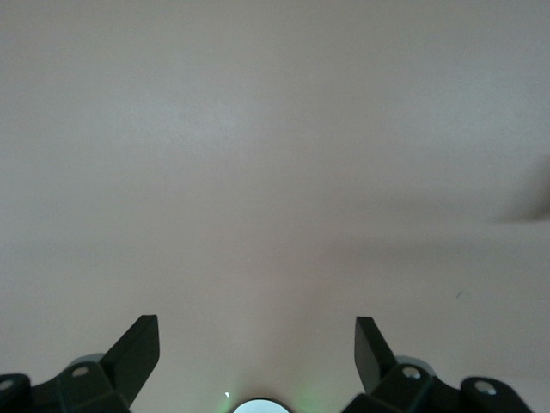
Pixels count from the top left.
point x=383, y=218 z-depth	62 centimetres
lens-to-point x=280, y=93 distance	59 centimetres
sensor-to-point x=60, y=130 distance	63 centimetres
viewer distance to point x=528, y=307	63 centimetres
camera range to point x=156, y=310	68 centimetres
